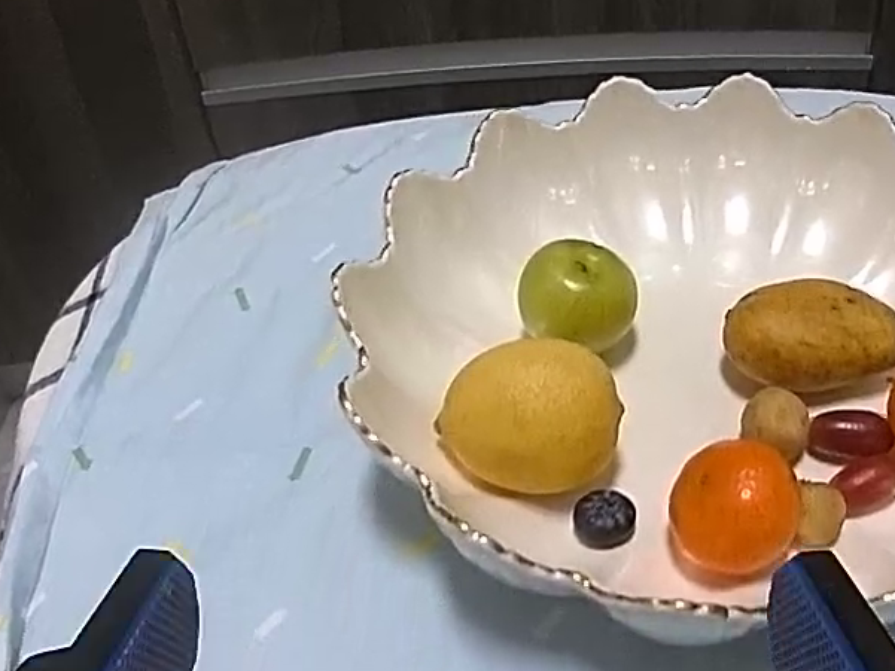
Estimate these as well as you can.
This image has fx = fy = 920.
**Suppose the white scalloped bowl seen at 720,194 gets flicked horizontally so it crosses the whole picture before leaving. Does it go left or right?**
Left

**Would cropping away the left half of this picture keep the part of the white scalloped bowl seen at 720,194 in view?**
Yes

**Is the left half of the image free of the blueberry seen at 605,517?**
Yes

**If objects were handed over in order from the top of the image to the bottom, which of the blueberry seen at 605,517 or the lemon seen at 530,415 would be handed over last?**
The blueberry

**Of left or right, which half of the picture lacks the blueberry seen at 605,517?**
Left

